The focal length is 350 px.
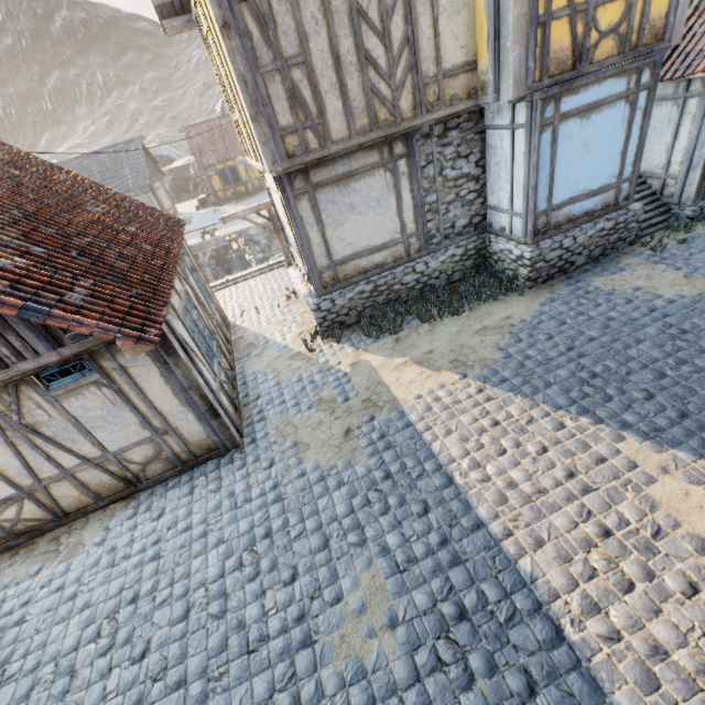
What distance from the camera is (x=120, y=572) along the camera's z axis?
5367 millimetres

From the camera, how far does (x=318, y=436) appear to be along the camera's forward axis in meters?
6.55

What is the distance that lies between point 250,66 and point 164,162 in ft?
167

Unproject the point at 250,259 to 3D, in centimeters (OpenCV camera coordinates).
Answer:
(-571, -522, 1977)

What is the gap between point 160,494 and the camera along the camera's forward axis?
6.40 meters

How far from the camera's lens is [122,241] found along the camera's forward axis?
6672 millimetres

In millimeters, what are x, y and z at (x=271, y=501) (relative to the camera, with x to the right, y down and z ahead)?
(-1309, 2413, 5699)

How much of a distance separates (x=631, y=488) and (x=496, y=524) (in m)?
1.79

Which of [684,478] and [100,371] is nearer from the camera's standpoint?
[684,478]

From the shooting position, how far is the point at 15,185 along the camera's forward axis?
6.59m

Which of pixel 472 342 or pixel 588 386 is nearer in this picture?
pixel 588 386

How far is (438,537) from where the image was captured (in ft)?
15.3

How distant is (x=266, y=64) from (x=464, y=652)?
8607mm

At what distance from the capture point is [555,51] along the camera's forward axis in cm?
643

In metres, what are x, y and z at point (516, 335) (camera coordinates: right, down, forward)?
(3.46, -0.36, 7.45)

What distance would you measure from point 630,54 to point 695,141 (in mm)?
3423

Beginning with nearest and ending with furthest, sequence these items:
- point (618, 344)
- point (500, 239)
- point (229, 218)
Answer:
point (618, 344) → point (500, 239) → point (229, 218)

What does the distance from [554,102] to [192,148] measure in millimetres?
29628

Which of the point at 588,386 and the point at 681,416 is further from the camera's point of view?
the point at 588,386

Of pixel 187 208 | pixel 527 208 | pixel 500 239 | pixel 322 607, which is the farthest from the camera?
pixel 187 208

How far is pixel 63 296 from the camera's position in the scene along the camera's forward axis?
170 inches

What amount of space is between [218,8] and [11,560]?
9.61 metres

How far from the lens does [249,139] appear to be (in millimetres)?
7219
